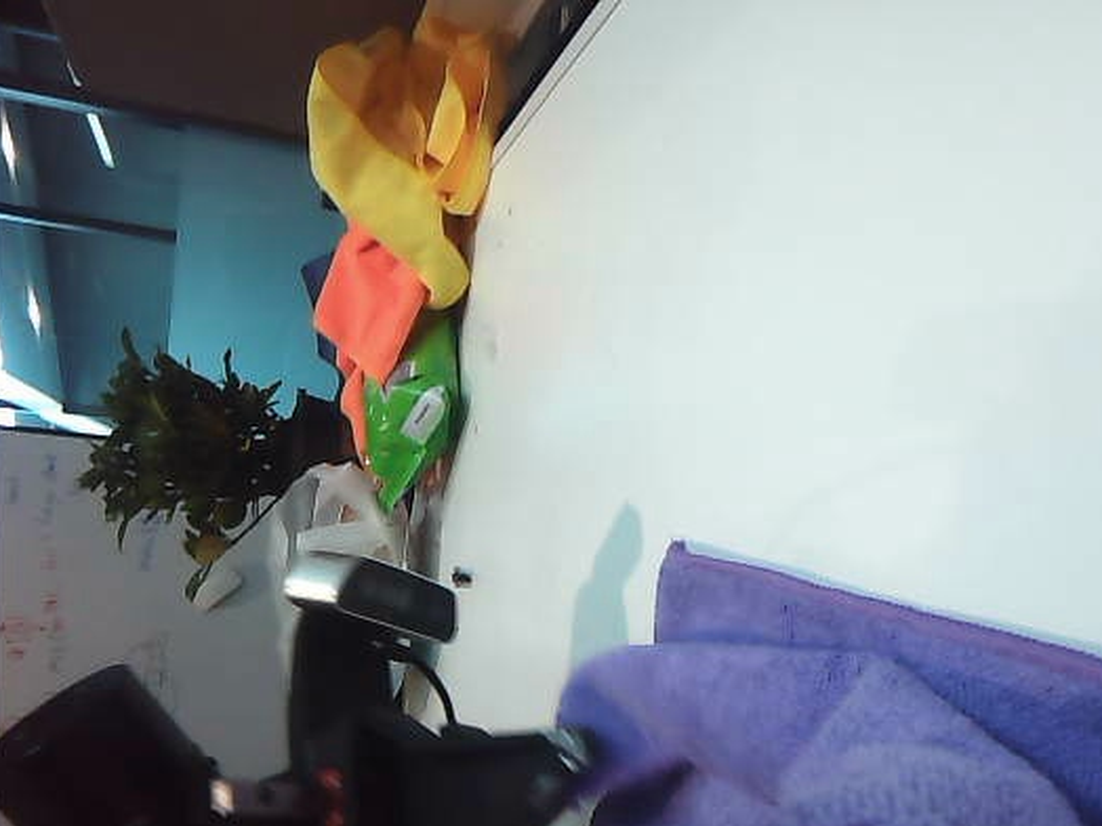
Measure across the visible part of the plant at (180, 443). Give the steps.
True span ≈ 19.0 cm
Edges: (118, 529), (233, 371)
Span in pixels = √((233 - 118)² + (529 - 371)²) = 195 px
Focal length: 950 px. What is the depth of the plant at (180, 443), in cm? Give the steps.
Depth = focal length × true span / span in pixels = 950 × 19.0 / 195 = 92.6 cm
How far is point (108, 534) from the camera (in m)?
2.65
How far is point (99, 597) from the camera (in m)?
2.65
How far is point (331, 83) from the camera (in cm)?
73.3
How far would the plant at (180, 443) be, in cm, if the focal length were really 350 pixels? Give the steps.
Depth = focal length × true span / span in pixels = 350 × 19.0 / 195 = 34.1 cm
